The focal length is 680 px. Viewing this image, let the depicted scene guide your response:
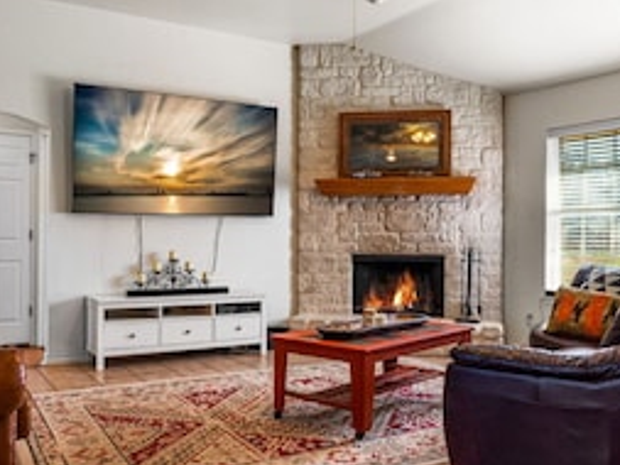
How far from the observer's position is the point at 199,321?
5700 millimetres

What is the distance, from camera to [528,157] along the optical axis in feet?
21.2

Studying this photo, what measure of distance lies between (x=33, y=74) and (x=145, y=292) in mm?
1931

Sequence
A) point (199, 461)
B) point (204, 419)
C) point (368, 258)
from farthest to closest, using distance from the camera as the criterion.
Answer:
point (368, 258), point (204, 419), point (199, 461)

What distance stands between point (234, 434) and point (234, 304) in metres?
2.25

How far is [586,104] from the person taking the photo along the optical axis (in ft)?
19.5

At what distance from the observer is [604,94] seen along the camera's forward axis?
580cm

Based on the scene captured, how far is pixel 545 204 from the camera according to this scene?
6273 mm

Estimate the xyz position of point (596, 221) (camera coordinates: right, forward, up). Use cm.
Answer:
(255, 596, 10)

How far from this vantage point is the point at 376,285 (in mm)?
6501

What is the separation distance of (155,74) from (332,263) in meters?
2.32

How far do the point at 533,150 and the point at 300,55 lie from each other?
2398 millimetres

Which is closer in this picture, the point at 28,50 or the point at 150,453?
the point at 150,453

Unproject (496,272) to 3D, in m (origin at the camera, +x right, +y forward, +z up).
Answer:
(1.81, 6.52, -0.39)

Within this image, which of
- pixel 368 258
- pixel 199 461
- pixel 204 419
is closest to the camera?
pixel 199 461

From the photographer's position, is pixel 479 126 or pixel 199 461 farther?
pixel 479 126

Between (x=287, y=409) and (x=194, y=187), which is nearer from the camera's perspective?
(x=287, y=409)

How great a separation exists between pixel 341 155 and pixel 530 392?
3.93m

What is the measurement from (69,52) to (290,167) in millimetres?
2165

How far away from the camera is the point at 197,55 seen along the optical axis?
6.02 meters

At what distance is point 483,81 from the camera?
21.1ft

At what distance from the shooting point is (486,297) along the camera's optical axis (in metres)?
6.46

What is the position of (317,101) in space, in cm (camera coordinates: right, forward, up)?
(8, 641, 124)
